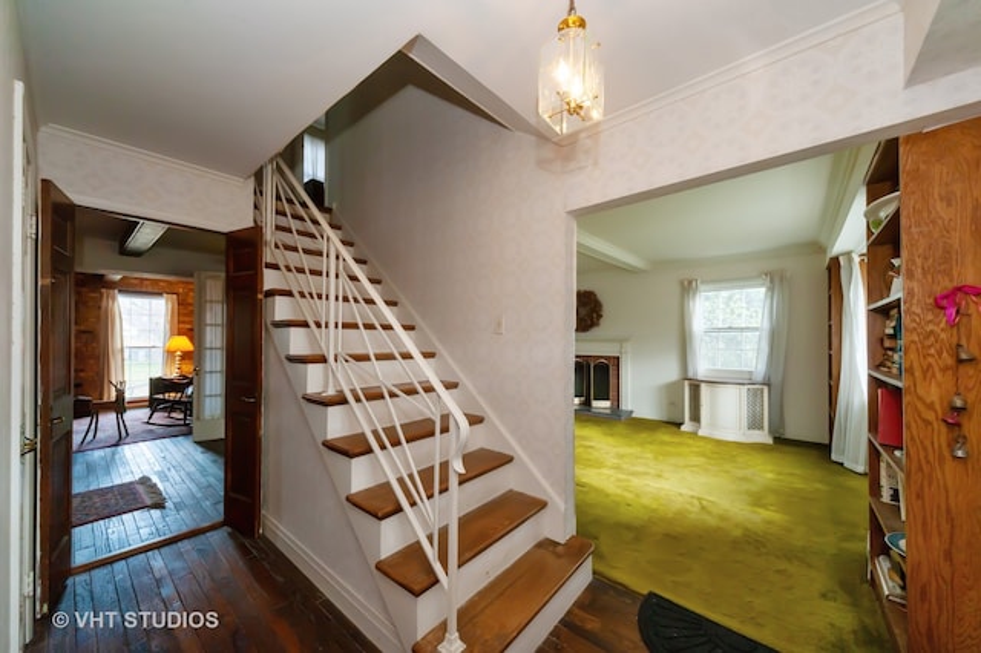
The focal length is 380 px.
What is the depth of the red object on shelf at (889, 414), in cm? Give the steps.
Opposite edges: (889, 387), (889, 446)
Real size ≈ 28.2 cm
Apparent size = 446 − 387 = 59 px
Depth = focal length × real size / apparent size = 380 × 28.2 / 59 = 181.6 cm
